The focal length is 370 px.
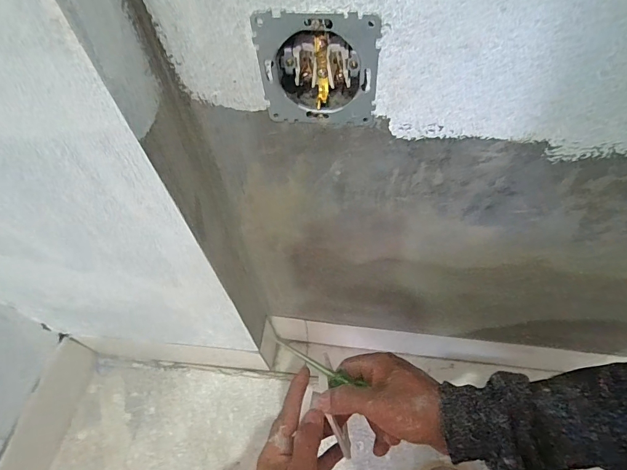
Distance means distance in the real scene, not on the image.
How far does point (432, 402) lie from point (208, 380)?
436mm

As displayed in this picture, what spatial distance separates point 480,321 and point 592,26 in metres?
0.391

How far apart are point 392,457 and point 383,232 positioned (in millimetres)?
386

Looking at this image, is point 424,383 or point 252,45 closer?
point 252,45

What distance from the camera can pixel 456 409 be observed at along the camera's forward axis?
282mm

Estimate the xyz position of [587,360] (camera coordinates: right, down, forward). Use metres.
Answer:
(0.387, 0.178, 0.501)

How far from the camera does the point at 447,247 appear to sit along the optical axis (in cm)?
35.2

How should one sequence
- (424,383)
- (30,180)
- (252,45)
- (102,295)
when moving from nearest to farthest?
1. (252,45)
2. (30,180)
3. (424,383)
4. (102,295)

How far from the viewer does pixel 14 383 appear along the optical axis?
47.8cm

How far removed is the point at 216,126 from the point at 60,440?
596 millimetres

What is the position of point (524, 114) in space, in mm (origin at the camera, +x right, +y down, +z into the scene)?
(131, -74, 225)

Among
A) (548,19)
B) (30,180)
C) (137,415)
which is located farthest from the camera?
(137,415)

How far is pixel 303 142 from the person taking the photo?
27.2 centimetres

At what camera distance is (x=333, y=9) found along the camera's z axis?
193mm

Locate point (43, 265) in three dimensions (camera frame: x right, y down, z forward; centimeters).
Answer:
(-26.3, 3.0, 36.3)

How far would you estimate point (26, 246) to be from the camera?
332mm

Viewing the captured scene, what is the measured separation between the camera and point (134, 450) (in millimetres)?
560

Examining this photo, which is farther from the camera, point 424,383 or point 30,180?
point 424,383

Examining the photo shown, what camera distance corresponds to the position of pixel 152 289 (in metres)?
0.385

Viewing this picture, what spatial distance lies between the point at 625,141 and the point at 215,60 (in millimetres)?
262

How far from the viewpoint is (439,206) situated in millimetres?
306

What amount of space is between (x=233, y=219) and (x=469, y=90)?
237mm

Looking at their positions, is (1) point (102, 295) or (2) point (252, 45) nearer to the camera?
(2) point (252, 45)
